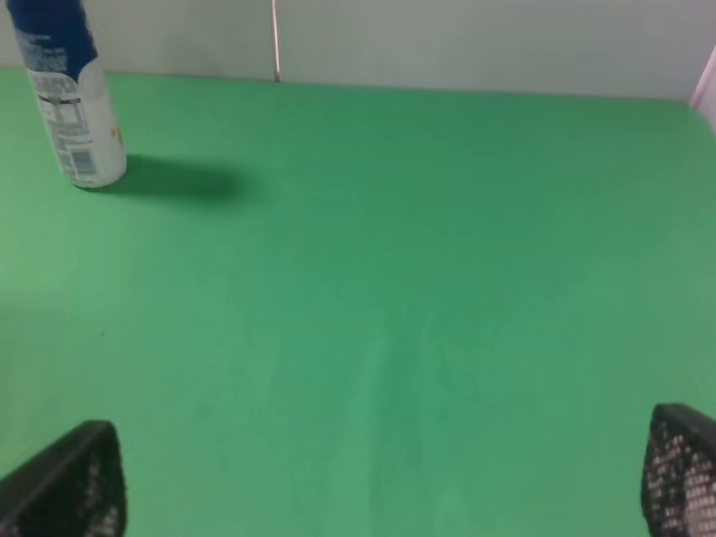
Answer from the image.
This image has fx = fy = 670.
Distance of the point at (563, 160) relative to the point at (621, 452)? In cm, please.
29.2 centimetres
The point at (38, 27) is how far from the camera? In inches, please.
16.8 inches
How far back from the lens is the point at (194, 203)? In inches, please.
21.0 inches
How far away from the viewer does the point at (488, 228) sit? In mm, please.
529 millimetres
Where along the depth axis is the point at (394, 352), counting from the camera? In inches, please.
17.2 inches
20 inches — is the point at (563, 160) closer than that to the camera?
No
